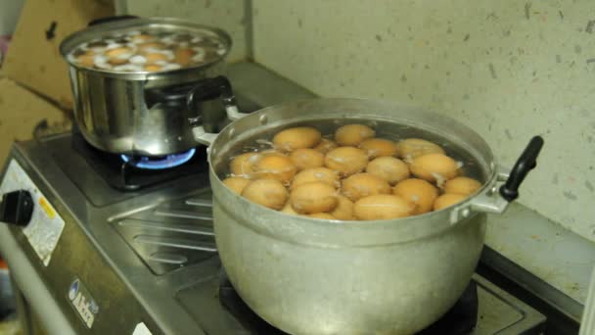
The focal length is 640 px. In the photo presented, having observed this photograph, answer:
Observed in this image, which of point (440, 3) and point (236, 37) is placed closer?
point (440, 3)

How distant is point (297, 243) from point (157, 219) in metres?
0.50

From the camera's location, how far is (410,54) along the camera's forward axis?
1.22m

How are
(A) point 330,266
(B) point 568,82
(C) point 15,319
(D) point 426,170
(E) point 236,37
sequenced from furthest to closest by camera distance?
(C) point 15,319 → (E) point 236,37 → (B) point 568,82 → (D) point 426,170 → (A) point 330,266

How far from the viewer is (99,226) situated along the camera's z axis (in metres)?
1.05

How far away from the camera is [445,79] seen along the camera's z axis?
116cm

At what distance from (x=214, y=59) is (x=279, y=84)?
434mm

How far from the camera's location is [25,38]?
1.87m

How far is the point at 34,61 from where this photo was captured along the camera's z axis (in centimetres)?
188

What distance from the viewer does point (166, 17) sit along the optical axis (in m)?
1.51

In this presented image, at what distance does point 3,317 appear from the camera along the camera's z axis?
2.05m

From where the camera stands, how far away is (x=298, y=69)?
5.07ft

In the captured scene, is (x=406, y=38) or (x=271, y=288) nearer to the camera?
(x=271, y=288)

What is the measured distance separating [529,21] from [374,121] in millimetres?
313

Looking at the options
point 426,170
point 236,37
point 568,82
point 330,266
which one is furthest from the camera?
point 236,37

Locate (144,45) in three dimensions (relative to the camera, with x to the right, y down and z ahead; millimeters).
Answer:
(-306, -243, 1273)

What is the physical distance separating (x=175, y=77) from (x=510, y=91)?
1.84 feet

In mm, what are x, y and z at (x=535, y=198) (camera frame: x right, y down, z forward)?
(396, 51, 1061)

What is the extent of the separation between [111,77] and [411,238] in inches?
26.0

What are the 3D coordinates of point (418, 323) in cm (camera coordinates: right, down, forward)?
(14, 18, 73)

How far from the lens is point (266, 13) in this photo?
5.24ft

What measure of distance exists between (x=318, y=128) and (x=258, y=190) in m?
0.19
